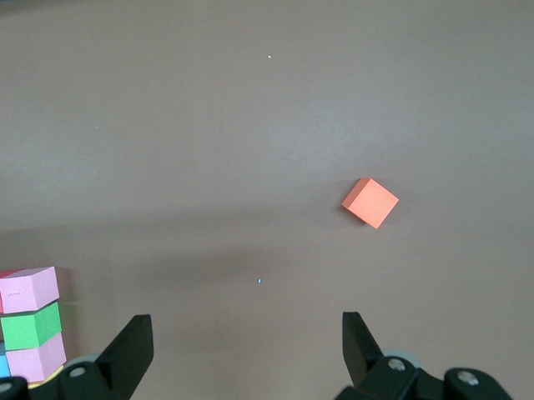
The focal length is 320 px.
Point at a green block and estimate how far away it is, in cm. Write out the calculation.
Position in the image: (27, 329)
Endpoints: (27, 312), (37, 346)
Span in pixels = sqrt((37 - 27)**2 + (346 - 312)**2) = 35 px
Real span ~ 6.3 cm
Depth = focal length * real span / span in pixels = 320 * 6.3 / 35 = 57.6 cm
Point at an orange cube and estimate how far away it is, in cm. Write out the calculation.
Position in the image: (370, 200)
Endpoints: (359, 216), (382, 186)
Span in pixels = sqrt((382 - 359)**2 + (216 - 186)**2) = 38 px
Real span ~ 6.2 cm
Depth = focal length * real span / span in pixels = 320 * 6.2 / 38 = 52.2 cm
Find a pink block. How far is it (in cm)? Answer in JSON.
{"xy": [34, 364], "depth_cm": 56.1}
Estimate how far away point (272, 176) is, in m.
0.588
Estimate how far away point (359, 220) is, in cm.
59.1
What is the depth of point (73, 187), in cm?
59.9
